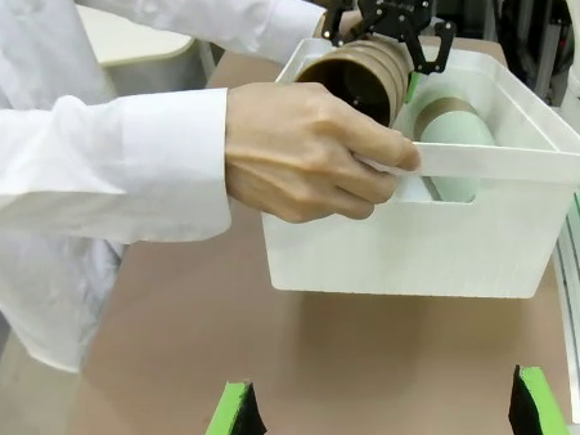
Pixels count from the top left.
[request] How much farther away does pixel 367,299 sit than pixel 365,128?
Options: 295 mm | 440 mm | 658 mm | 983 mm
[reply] 295 mm
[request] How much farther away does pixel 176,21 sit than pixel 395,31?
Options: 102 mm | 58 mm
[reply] 102 mm
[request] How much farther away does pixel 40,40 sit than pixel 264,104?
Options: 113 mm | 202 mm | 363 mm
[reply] 202 mm
